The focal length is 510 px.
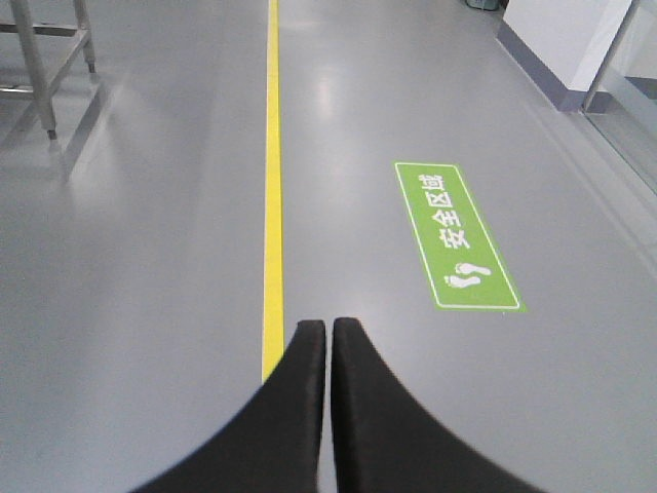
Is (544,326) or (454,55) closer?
(544,326)

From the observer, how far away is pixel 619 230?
1888 millimetres

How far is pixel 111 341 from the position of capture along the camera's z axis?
1.262 meters

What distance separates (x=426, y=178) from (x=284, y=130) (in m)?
0.616

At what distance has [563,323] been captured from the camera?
4.931 ft

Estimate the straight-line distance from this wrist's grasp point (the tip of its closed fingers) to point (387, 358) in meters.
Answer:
1.253

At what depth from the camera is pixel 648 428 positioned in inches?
50.05

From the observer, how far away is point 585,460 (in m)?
1.185

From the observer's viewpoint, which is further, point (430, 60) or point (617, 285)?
point (430, 60)

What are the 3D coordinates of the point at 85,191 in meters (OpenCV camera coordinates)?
(-0.796, -0.128, 1.674)

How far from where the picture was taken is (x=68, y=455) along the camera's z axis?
3.448 ft

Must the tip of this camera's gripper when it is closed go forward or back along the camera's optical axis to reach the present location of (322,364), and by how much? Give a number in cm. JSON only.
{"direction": "back", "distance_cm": 2.6}

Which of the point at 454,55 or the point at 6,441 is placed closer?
the point at 6,441

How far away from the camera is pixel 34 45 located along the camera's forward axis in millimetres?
1653

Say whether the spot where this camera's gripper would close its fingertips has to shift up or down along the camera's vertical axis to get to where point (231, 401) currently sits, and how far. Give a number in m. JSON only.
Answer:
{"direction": "down", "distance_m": 0.368}

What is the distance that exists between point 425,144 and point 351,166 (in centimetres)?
40.5

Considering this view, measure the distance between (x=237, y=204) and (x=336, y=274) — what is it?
0.439m

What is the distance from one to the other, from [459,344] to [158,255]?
35.39 inches

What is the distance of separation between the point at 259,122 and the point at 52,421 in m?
1.382

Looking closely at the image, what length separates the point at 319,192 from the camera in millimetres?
1824

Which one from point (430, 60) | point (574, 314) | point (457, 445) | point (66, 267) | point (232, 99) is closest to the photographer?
point (457, 445)

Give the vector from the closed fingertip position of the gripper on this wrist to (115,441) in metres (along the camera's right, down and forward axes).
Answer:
(-0.451, 0.418, 0.963)

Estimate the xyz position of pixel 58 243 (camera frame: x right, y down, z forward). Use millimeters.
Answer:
(-786, 39, 1486)

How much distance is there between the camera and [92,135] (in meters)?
1.917

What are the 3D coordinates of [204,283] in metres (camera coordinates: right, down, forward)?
(-0.349, 0.152, 1.436)

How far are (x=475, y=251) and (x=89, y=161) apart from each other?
137.1cm

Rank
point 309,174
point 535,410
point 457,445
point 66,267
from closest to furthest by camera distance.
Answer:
point 457,445, point 535,410, point 66,267, point 309,174
